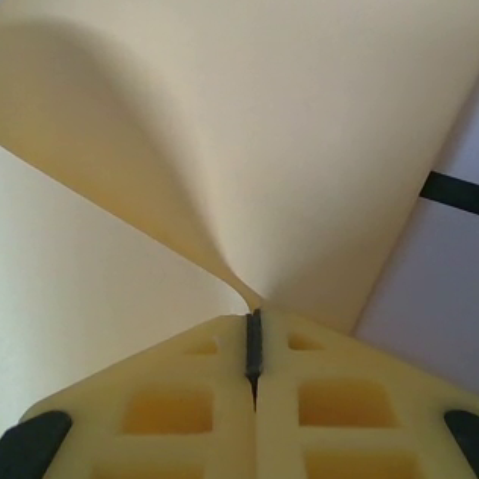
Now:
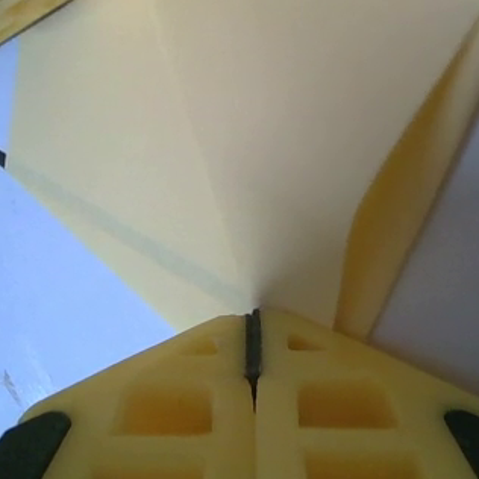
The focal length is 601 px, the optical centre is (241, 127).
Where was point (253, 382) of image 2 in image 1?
on the gripper
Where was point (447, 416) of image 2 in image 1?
on the gripper
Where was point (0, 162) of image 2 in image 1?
out of view
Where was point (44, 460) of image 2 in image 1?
on the gripper
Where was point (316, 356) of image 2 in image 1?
on the gripper
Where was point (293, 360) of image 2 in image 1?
on the gripper
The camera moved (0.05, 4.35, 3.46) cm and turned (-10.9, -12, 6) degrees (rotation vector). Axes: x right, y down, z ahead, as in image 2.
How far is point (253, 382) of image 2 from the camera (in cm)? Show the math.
Same point in image 1: it moves with the camera, so can't triangulate
Estimated depth ≈ 6.9 cm
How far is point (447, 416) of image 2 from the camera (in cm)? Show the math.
Same point in image 1: it moves with the camera, so can't triangulate
Estimated depth ≈ 6.2 cm
